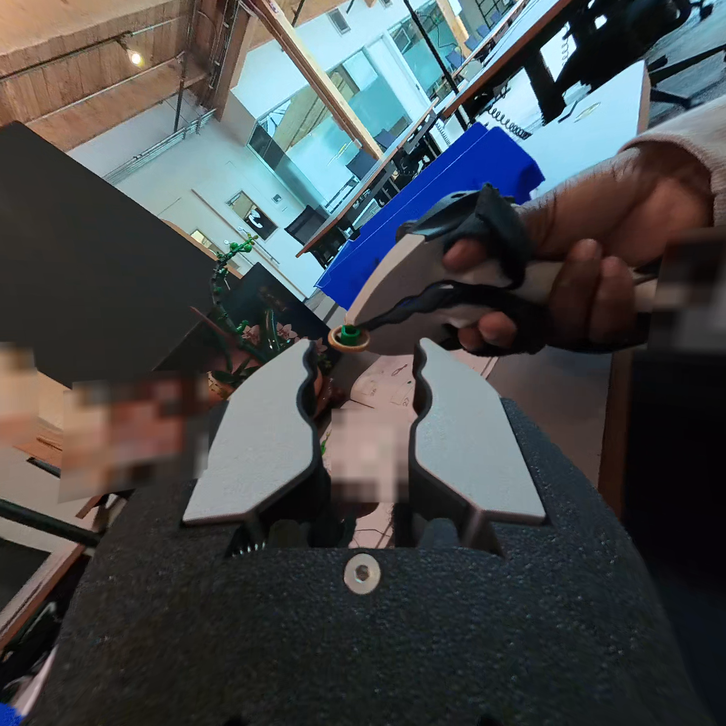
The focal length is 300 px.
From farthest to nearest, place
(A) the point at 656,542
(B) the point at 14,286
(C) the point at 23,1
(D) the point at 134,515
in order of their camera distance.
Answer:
(C) the point at 23,1 → (B) the point at 14,286 → (A) the point at 656,542 → (D) the point at 134,515

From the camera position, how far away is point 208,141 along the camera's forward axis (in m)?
4.81

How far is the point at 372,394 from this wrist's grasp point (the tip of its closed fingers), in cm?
20.2

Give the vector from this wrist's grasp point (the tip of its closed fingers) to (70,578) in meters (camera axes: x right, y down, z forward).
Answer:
(-1.302, 0.969, 1.214)

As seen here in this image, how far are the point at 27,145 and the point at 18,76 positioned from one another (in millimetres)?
4147

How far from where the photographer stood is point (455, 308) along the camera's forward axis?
0.533ft

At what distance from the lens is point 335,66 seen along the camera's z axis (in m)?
4.83

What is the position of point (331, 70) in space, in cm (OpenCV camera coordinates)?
(-49.5, -464.3, 482.9)

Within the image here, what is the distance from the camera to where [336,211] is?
9.496 feet

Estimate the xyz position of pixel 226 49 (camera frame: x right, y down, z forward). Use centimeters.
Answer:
(-182.0, -418.3, 406.7)

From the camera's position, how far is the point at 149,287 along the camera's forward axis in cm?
48.6

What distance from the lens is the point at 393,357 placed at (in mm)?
375

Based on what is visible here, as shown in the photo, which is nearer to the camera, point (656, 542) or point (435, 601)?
point (435, 601)

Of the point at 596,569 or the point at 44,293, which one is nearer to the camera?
the point at 596,569

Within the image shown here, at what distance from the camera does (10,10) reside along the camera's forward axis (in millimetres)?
2249

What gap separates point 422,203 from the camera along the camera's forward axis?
13.84 inches

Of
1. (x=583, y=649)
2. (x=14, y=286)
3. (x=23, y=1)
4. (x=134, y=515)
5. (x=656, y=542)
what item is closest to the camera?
(x=583, y=649)

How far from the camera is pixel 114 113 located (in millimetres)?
3673

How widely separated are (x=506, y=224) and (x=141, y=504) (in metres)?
0.16

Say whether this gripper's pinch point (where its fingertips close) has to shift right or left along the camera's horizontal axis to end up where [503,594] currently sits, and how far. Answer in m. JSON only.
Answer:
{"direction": "right", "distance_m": 0.021}

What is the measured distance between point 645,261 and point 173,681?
21.1 centimetres

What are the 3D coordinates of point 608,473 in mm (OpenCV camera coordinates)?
(119, 54, 148)

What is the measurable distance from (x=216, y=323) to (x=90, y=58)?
498.6cm

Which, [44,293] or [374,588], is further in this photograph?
[44,293]

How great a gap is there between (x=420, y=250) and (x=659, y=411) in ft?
0.46

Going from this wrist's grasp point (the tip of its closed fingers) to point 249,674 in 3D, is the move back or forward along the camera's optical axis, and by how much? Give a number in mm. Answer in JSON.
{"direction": "back", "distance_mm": 104}

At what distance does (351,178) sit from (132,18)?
2922mm
